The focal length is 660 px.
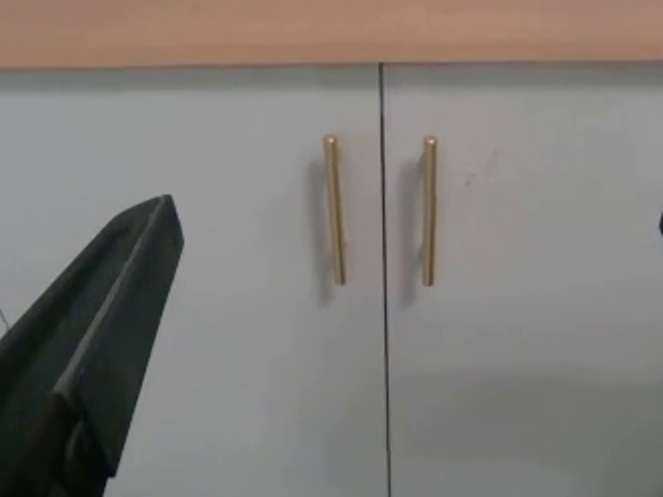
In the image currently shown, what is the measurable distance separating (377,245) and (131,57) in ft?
0.866

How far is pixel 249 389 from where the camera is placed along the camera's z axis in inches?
29.40

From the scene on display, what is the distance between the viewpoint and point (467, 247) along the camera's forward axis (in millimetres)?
598

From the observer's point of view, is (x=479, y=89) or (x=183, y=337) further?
(x=183, y=337)

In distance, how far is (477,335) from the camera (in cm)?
66.3

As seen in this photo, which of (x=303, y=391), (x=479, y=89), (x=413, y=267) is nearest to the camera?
(x=479, y=89)

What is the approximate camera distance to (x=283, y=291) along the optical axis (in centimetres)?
65.2

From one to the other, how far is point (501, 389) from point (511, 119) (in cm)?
32.9

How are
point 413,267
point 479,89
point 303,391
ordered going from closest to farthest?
point 479,89
point 413,267
point 303,391

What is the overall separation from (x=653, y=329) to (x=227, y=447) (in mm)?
519

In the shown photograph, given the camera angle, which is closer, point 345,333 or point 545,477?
point 345,333

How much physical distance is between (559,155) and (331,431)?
1.421 feet

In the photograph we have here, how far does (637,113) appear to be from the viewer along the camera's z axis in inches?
19.76

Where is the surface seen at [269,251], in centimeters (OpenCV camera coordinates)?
(-5.7, 0.3, 62.2)

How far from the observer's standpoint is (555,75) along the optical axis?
490 mm

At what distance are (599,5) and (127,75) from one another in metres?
0.405

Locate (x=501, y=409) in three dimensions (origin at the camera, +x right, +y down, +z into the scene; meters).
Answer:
(0.197, 0.185, 0.731)

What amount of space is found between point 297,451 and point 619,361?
399 millimetres

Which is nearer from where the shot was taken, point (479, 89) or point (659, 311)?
point (479, 89)

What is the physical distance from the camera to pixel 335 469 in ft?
2.716

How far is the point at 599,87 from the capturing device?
0.493 metres

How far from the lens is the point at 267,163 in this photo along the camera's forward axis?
56.4 cm

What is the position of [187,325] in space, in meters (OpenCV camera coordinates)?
(-0.149, 0.081, 0.693)
